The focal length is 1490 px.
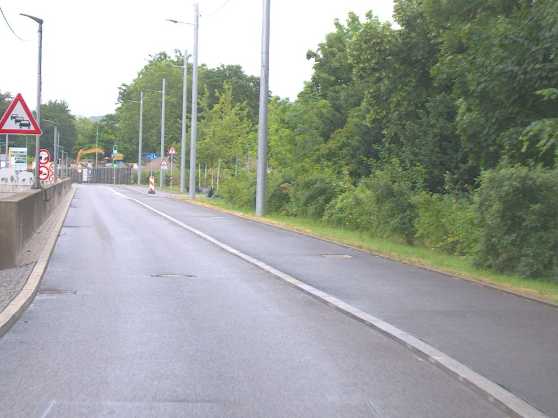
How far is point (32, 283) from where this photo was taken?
21014 mm

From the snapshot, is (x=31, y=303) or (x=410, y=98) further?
(x=410, y=98)

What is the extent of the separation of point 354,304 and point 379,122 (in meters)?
37.7

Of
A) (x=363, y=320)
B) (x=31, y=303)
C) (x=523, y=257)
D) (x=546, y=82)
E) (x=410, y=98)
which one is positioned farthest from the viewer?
(x=410, y=98)

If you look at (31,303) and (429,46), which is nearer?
(31,303)

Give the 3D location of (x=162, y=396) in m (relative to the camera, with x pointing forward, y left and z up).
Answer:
(10.82, 0.84, -1.36)

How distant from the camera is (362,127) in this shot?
5928 cm

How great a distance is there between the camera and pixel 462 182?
41501 millimetres

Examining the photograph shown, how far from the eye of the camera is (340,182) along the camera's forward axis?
47.6 metres

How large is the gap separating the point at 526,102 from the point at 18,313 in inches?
574

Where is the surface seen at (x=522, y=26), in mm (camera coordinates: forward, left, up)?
(32983, -5406, 4017)

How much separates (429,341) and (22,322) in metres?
4.25

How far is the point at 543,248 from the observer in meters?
22.6

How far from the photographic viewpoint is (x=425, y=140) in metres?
46.0

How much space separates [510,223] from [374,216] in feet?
55.6

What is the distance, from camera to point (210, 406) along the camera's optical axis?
1041 cm

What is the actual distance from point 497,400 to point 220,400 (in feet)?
6.39

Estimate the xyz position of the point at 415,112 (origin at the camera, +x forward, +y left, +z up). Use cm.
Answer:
(4972, -454, 321)

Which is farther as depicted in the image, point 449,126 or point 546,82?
point 449,126

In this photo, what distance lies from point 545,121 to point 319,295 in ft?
36.8

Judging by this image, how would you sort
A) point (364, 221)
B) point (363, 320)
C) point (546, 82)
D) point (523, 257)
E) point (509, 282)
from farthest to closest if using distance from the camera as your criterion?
1. point (364, 221)
2. point (546, 82)
3. point (523, 257)
4. point (509, 282)
5. point (363, 320)

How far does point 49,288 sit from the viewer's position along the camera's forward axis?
19.9 metres

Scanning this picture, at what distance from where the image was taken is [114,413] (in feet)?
32.5
